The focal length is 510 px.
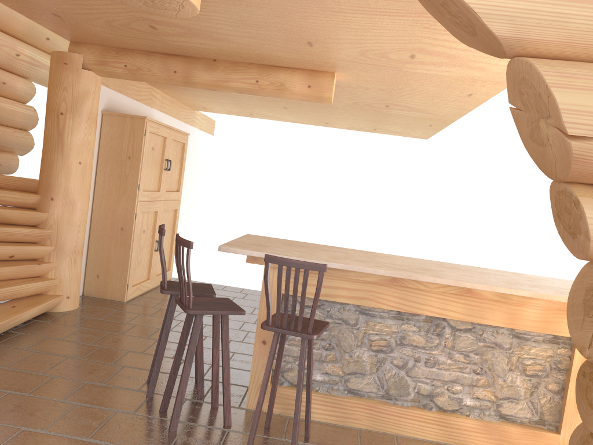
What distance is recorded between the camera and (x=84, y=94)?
5.79 meters

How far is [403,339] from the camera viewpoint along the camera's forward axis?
12.9 feet

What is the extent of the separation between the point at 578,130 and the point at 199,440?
2911 mm

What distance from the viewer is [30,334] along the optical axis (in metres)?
5.02

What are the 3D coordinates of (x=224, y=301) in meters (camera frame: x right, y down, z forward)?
(-0.53, 0.59, 3.82)

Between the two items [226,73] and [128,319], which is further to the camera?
[128,319]

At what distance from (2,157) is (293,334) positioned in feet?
17.2

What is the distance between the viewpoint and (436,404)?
3.94 meters

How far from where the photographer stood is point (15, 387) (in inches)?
152

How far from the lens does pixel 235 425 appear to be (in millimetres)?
3731

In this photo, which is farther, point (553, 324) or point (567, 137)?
point (553, 324)

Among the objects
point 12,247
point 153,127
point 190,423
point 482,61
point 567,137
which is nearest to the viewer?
point 567,137

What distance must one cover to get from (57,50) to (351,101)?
4302 millimetres

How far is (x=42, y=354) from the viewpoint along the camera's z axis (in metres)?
4.56

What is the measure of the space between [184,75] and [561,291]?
13.9ft

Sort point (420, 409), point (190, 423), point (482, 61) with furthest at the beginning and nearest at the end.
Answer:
point (482, 61) → point (420, 409) → point (190, 423)

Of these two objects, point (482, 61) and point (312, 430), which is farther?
point (482, 61)

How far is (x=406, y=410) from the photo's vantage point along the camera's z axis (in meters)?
3.92

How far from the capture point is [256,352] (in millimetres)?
3995

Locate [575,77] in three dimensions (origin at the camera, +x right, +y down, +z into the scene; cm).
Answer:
(113, -58, 207)

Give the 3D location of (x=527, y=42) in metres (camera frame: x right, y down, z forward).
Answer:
(0.98, -0.77, 2.19)

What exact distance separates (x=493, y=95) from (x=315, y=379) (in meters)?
3.61

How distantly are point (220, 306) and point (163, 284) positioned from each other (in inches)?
26.2
